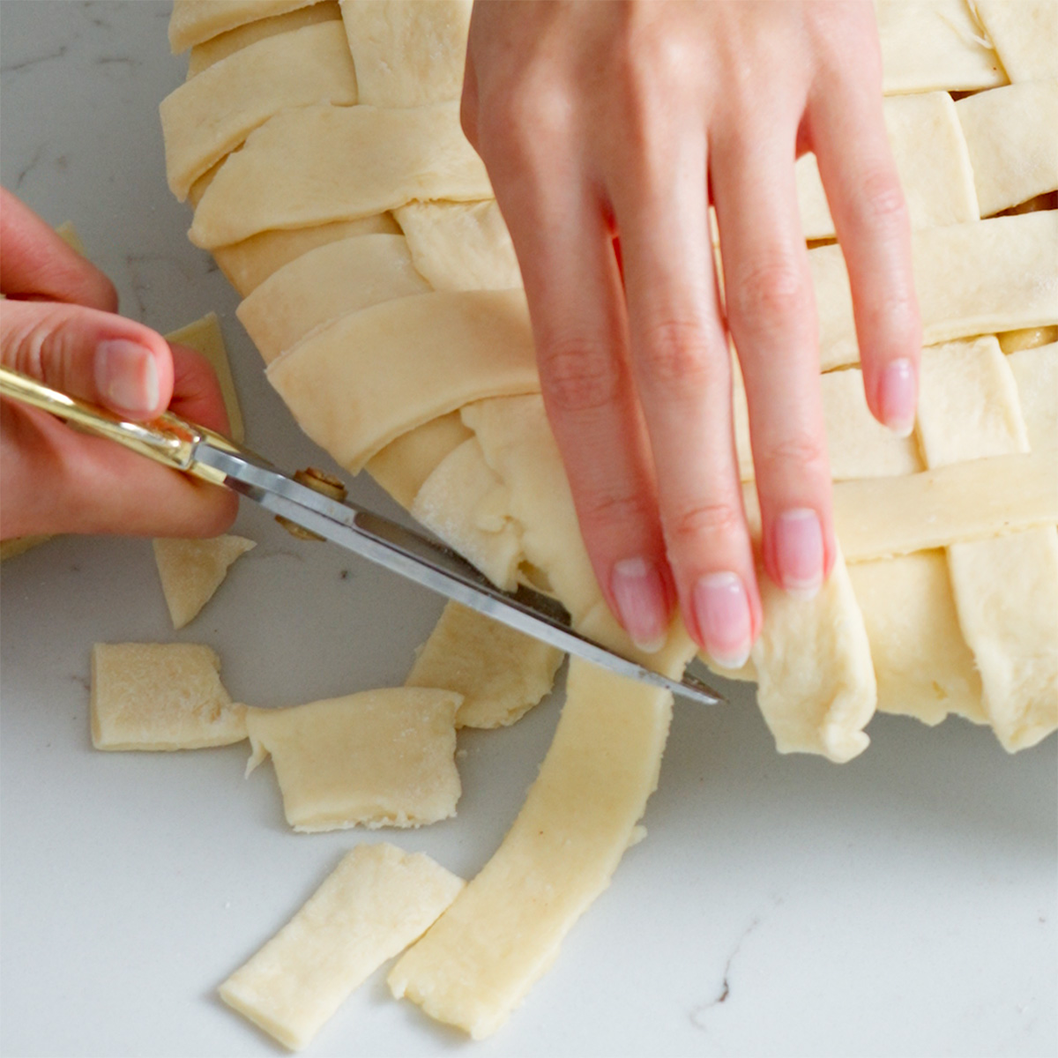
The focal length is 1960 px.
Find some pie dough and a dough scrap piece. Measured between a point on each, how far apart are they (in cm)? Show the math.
Pie dough: at (339, 940), depth ≈ 33.8 cm
Dough scrap piece: at (543, 855), depth ≈ 34.2 cm
Offset in the image plane ≈ 3.8 cm
Depth offset = 34.2 - 33.8 = 0.4 cm
Total distance = √(offset in the image plane² + depth offset²) = √(3.8² + 0.4²) = 3.8 cm
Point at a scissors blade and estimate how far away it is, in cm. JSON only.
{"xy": [428, 564], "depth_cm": 32.0}
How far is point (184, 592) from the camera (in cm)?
37.3
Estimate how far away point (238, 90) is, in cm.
35.3
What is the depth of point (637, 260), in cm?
29.5
